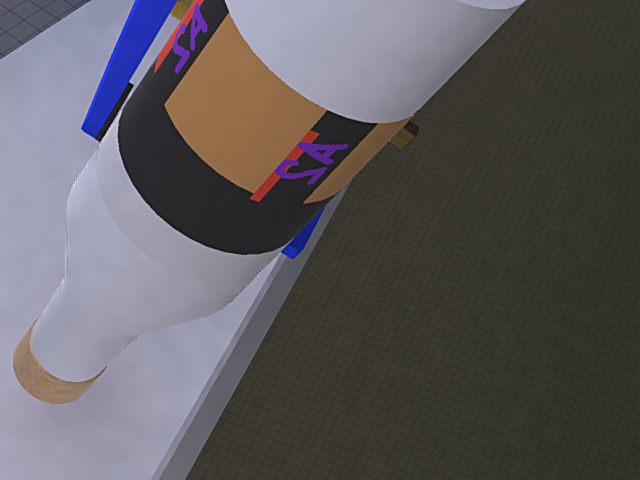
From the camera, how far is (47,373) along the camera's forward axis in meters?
0.365

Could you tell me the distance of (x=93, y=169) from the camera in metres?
0.296

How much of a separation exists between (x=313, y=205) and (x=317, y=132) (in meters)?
0.034

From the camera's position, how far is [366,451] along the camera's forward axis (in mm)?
1309

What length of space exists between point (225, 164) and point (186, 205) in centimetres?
2.0

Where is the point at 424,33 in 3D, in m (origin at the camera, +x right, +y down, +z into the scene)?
(0.022, -0.043, 0.221)

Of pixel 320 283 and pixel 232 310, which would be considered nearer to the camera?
pixel 232 310

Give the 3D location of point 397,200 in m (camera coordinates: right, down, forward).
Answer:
(0.114, -0.058, 1.557)

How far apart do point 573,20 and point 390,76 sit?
1647mm

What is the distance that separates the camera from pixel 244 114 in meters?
0.245

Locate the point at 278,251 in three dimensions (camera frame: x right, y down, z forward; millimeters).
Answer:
(-12, 3, 297)

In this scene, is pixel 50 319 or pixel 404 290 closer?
pixel 50 319

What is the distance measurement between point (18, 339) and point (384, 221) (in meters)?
1.130

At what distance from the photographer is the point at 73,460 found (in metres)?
0.392

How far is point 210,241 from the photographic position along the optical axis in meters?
0.278

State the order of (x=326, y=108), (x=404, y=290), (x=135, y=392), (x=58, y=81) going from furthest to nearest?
(x=404, y=290)
(x=58, y=81)
(x=135, y=392)
(x=326, y=108)

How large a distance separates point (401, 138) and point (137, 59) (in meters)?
0.104

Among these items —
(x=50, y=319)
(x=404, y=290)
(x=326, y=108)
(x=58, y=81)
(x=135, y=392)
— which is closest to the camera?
(x=326, y=108)

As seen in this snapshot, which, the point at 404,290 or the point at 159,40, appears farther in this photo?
the point at 404,290

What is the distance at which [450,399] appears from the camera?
4.430ft

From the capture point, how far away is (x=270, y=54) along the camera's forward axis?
23.4 cm

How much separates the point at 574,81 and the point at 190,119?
5.008ft

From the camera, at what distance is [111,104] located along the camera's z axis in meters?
0.305
